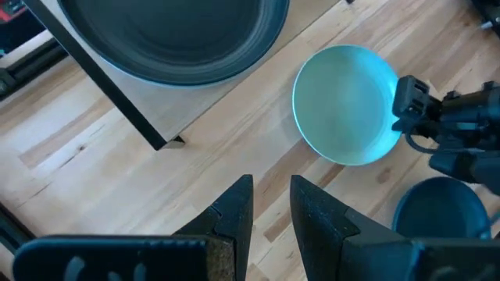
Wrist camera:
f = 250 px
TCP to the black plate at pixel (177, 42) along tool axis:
14 cm.
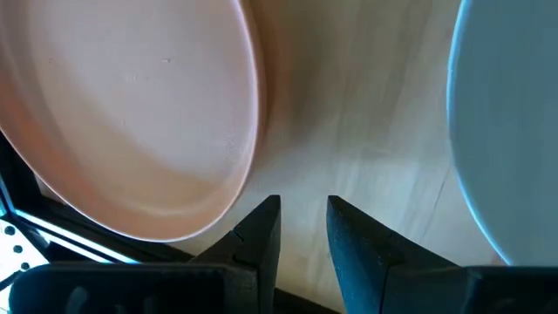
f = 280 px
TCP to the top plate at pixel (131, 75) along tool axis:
6 cm.
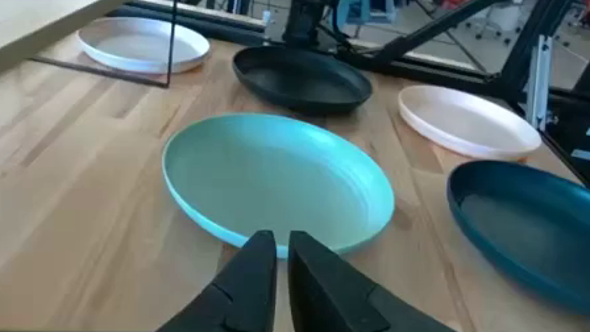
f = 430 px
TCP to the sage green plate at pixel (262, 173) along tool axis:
28 cm.
